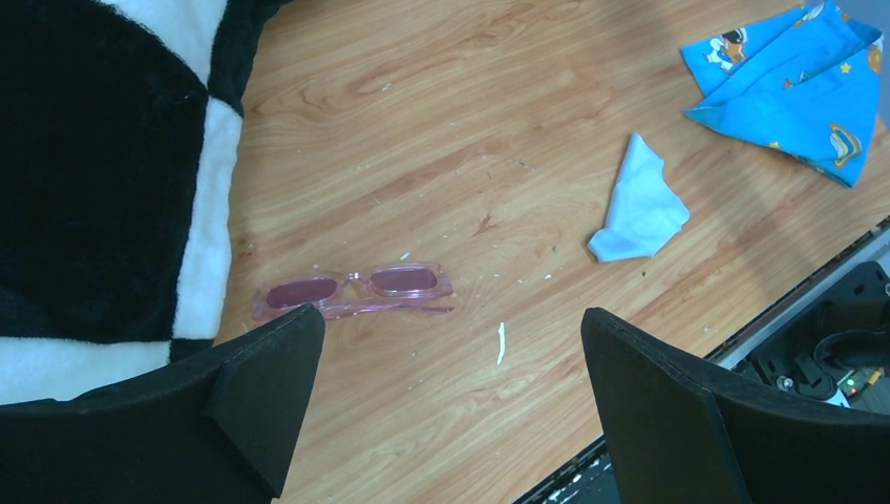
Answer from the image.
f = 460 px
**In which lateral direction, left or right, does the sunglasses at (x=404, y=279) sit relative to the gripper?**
left

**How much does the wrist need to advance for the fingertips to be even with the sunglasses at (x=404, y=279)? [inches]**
5.0 inches

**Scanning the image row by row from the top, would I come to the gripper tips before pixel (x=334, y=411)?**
yes

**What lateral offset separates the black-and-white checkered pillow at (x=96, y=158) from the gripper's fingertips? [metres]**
left 0.161 metres

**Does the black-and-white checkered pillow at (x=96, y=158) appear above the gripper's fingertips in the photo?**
yes

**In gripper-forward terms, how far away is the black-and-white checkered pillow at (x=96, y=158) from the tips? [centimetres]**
7.8 centimetres

